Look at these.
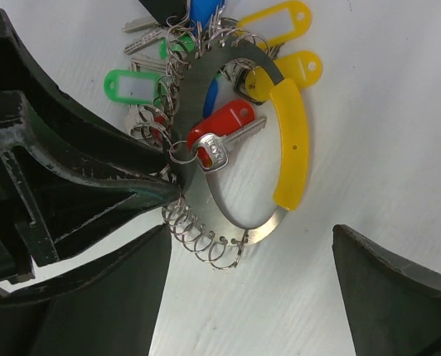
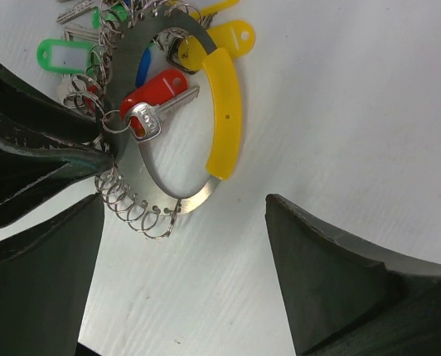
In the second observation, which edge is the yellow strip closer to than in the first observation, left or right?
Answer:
left
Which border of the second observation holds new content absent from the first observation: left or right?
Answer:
right
